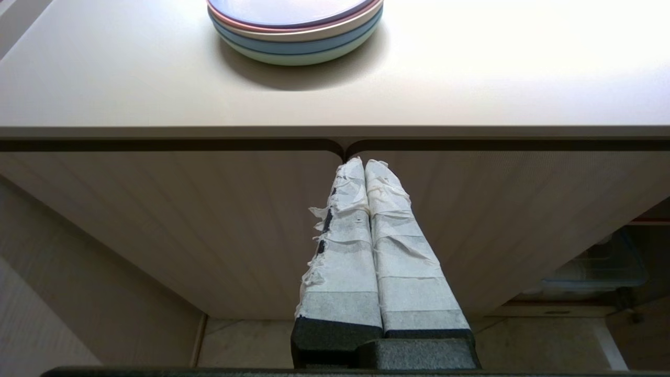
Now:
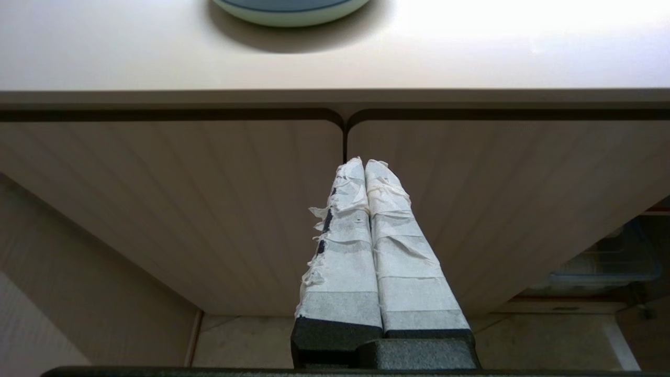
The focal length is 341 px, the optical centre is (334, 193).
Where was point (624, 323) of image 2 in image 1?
[614, 326]
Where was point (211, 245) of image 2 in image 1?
[217, 256]
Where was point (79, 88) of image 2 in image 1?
[103, 123]
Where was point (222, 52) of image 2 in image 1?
[232, 89]
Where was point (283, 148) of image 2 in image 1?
[287, 173]
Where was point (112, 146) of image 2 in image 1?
[130, 172]
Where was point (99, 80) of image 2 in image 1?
[120, 116]
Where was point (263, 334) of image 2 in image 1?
[265, 336]
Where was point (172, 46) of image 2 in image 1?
[186, 83]
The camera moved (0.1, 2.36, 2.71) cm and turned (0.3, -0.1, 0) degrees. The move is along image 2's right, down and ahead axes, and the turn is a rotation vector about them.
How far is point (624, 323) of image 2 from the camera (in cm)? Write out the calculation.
In image 1: (614, 326)
Lens distortion: small
Without the rotation = (614, 326) rotated by (-0.3, 0.1, 0) degrees = (616, 328)
Parallax in x = 616 - 624 = -8 px, too small to triangulate
Depth by eye ≈ 85.3 cm
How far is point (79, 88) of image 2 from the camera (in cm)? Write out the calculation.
In image 1: (103, 123)
Lens distortion: small
Without the rotation = (103, 123) rotated by (-0.3, 0.1, 0) degrees = (104, 125)
Parallax in y = 125 - 88 = 37 px
Pixels from centre = 125 - 193 = -68 px
Depth = (focal length * move down - pixels from centre * move ahead) / parallax = (341 * 2.36 - (-68) * 2.71) / 37 = (804.76 - (-184.28)) / 37 = 989.04 / 37 = 26.7 cm
